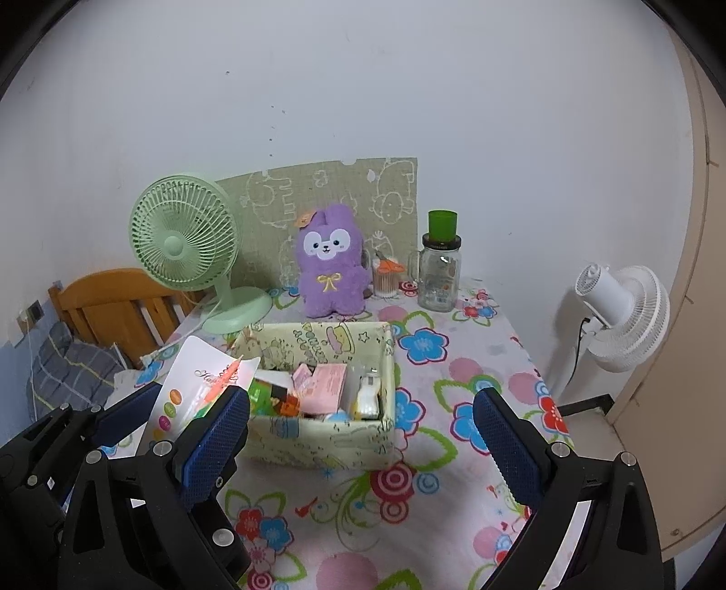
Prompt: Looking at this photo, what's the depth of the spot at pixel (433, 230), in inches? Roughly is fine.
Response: 19

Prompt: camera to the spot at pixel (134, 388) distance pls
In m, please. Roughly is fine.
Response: 0.39

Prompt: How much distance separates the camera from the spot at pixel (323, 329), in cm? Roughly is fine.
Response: 36

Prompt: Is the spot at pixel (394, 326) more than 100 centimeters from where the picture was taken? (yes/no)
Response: no

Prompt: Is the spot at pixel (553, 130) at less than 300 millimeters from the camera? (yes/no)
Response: no

